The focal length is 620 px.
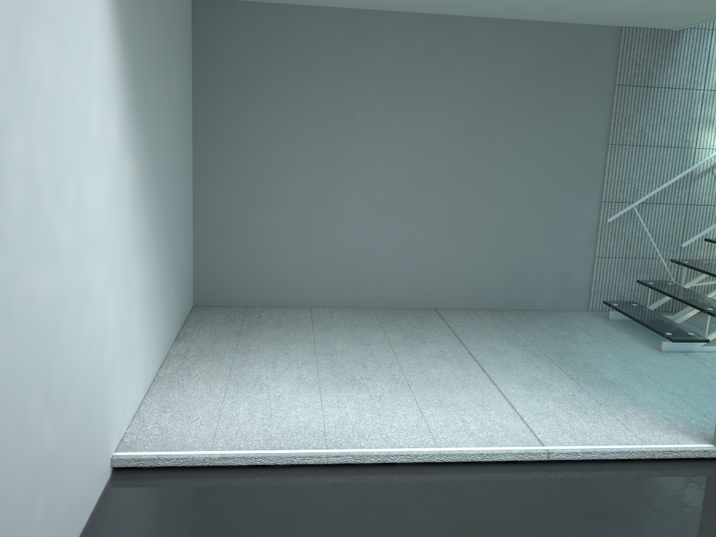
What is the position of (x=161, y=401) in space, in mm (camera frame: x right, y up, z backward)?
(-884, -692, -2784)

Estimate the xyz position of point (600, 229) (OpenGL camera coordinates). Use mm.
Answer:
(1748, 125, -4457)

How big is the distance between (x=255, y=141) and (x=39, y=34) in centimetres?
254

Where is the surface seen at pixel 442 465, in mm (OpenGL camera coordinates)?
(335, -868, -2465)

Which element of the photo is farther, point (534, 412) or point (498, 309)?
point (498, 309)

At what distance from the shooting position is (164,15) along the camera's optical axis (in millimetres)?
3074

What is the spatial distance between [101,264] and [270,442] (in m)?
0.96

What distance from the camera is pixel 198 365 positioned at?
3212 mm

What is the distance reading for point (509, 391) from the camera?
306 centimetres

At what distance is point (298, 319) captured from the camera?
4.04 meters

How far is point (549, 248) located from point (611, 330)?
2.32 feet

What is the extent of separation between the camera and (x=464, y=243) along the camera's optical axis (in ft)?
14.4

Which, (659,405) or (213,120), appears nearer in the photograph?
(659,405)

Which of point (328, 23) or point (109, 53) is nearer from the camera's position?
point (109, 53)

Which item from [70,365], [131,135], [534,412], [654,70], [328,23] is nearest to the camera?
[70,365]

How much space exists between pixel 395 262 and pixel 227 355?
4.79 feet

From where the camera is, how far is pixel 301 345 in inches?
141

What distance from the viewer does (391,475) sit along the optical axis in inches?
93.6

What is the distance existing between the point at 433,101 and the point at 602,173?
52.3 inches

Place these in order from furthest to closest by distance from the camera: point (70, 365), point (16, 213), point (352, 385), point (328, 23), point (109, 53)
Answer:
point (328, 23) → point (352, 385) → point (109, 53) → point (70, 365) → point (16, 213)

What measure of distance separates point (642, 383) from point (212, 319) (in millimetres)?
2542

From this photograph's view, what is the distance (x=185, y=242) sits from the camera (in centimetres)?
387

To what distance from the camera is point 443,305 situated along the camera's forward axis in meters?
4.45
